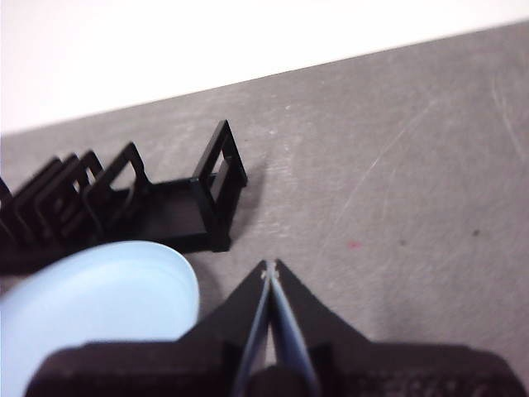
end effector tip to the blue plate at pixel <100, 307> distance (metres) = 0.248
